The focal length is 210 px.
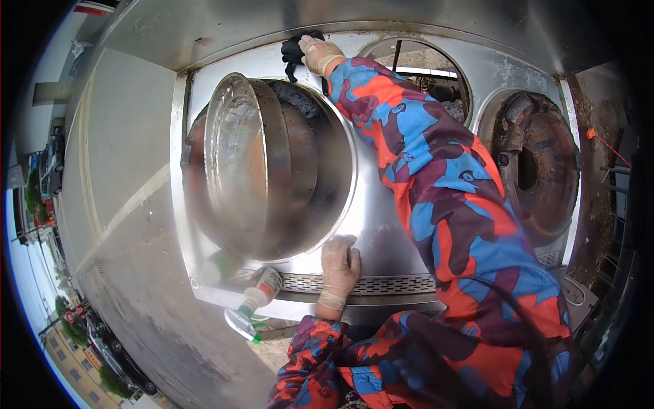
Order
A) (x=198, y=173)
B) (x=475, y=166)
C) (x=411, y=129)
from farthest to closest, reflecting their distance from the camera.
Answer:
(x=198, y=173), (x=411, y=129), (x=475, y=166)

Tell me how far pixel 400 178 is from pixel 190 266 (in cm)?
61.5

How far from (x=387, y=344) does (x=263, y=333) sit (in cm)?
152.3

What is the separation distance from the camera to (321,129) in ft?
1.16

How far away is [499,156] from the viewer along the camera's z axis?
31.8cm

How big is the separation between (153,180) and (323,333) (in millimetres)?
2202

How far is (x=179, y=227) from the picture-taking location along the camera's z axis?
0.49 metres

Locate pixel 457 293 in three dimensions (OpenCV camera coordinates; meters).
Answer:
(0.100, 0.069, 0.125)

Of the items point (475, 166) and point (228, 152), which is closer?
point (475, 166)

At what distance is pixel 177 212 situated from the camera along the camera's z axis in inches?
19.09

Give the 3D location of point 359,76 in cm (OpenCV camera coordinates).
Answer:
(4.7, -18.1, 25.6)

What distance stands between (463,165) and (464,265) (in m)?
0.08

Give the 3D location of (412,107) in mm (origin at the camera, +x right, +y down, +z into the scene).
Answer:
(92, -102, 193)

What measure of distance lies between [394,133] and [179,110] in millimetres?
593

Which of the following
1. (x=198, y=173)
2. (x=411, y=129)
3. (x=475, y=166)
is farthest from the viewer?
(x=198, y=173)

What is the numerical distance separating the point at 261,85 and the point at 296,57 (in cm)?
23.4

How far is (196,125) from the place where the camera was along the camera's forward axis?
40.0 centimetres

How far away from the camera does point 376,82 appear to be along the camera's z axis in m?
0.24

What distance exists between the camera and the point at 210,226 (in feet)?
1.54

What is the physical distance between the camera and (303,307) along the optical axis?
47.5 centimetres

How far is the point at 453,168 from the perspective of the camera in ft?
0.52

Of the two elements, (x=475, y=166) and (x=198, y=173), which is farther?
(x=198, y=173)
